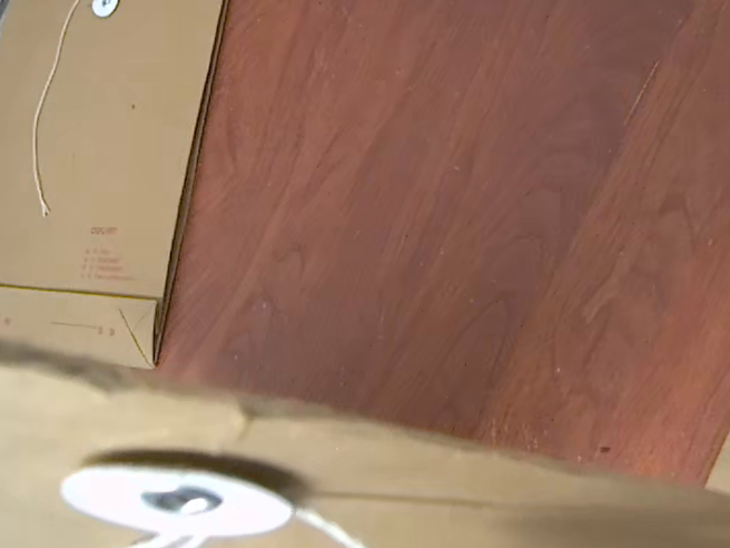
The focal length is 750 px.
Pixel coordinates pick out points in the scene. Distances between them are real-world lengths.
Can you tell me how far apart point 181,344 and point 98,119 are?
0.181 metres

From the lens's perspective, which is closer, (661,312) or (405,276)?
(661,312)

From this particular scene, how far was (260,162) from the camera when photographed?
49.2 centimetres

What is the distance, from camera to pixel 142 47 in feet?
1.850

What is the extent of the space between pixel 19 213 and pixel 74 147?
0.062 meters

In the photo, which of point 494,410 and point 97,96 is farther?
point 97,96

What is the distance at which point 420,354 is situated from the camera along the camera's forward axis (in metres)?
0.411

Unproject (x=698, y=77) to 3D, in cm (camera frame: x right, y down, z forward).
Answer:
(17.0, -9.4, 35.5)

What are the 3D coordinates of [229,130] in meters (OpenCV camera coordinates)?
(-0.086, -0.090, 0.510)

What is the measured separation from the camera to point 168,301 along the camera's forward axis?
1.674ft

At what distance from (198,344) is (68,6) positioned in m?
0.296

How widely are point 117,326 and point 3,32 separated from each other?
281 millimetres

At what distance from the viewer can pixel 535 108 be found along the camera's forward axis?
15.70 inches

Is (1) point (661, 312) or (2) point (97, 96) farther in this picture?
(2) point (97, 96)

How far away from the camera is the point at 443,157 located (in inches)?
16.66

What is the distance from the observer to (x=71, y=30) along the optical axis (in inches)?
23.95

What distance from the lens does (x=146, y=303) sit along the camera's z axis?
512 mm

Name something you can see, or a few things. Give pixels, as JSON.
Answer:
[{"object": "flap disc", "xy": [176, 500]}]
